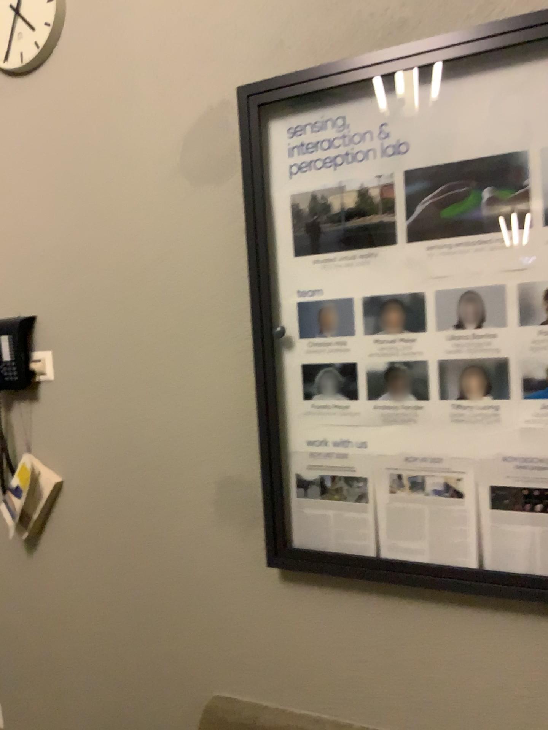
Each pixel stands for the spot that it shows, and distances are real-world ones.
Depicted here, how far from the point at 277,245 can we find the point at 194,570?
2.89ft

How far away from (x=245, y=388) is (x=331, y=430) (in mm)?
243

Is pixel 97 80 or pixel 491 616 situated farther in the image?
pixel 97 80

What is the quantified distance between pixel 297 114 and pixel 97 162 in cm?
60

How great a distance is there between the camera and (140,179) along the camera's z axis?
63.4 inches

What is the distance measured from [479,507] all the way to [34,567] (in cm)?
137

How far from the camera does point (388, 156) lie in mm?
1309

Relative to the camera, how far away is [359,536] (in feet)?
4.57

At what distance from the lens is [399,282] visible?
51.9 inches

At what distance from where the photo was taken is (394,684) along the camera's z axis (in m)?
1.40

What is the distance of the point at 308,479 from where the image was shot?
144 cm

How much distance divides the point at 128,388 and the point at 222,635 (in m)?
0.70

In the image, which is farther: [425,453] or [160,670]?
[160,670]

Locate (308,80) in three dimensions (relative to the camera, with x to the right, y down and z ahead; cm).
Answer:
(8, -60, 133)

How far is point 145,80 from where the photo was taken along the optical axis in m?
1.58

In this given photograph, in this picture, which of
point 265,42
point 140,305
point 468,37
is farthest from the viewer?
point 140,305

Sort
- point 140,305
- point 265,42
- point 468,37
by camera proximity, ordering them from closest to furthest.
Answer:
1. point 468,37
2. point 265,42
3. point 140,305

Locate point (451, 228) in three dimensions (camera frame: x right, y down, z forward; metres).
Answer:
(0.37, -0.27, 1.26)

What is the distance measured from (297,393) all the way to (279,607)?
1.78 ft

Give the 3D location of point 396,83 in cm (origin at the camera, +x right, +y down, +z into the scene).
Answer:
(26, -58, 129)

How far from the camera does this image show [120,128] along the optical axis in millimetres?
1629

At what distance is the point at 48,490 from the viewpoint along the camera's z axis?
183 centimetres

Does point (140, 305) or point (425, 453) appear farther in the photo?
point (140, 305)
